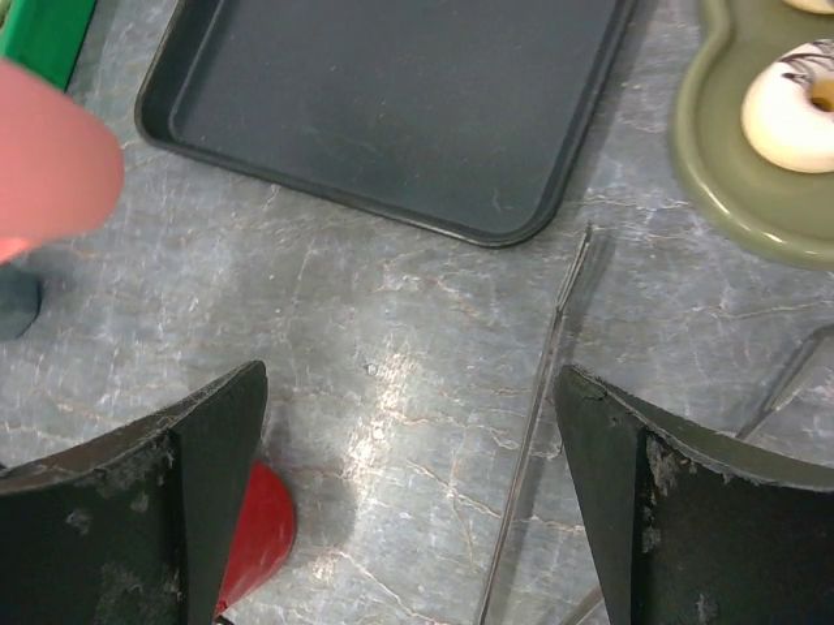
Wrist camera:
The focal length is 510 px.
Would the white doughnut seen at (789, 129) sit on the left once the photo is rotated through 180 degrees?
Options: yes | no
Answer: yes
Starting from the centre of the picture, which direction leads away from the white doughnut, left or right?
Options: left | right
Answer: left
